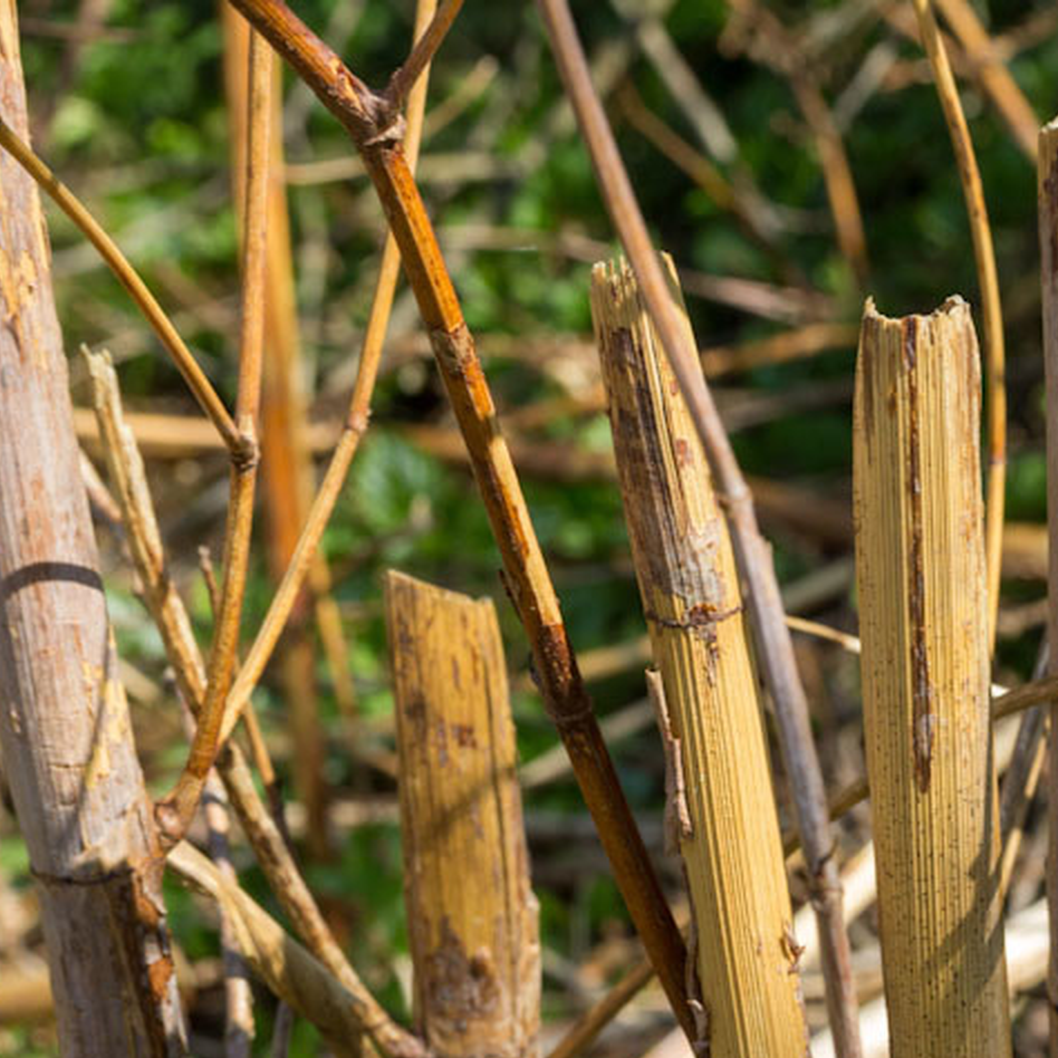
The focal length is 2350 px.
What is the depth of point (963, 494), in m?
0.399
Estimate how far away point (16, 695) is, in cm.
44.2
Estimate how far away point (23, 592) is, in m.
0.437
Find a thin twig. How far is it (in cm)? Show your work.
Pixel: (248, 427)
Endpoints: (168, 849), (268, 45)
Size in pixels = sqrt((268 - 168)**2 + (849 - 45)**2) = 810 px
True size ~ 14.9 cm
Depth = focal length * true size / size in pixels = 2350 * 14.9 / 810 = 43.2 cm
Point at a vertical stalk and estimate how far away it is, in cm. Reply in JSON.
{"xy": [713, 753], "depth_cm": 40.8}
